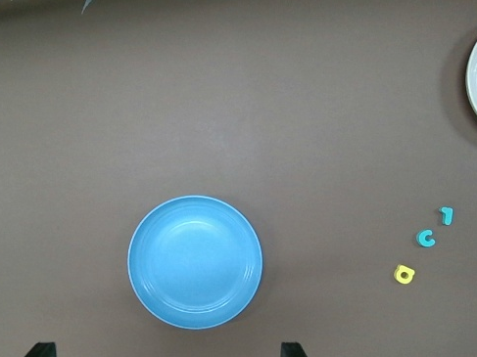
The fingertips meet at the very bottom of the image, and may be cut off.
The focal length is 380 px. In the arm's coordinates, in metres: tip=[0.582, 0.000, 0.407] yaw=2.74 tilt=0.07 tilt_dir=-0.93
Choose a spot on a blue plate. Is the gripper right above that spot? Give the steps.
Blue plate: at (194, 253)
Spot straight below the gripper: (205, 234)
Error right in the image ≈ -0.017 m
Error up in the image ≈ -0.029 m
Image right, in the arm's axes = (cos(yaw), sin(yaw)) = (cos(2.74), sin(2.74)) = (-0.920, 0.391)
Image up, in the arm's axes = (-sin(yaw), cos(yaw)) = (-0.391, -0.920)
Move = error right · image right + error up · image up = -0.017 · (-0.920, 0.391) + (-0.029) · (-0.391, -0.920) = (0.027, 0.020) m
New position = tip + move = (0.582, 0.000) + (0.027, 0.020) = (0.609, 0.020) m
Length of the move = √(0.027² + 0.020²) = 0.034 m
Lined up (within 0.02 m)? 0.034 ≥ 0.02, so no
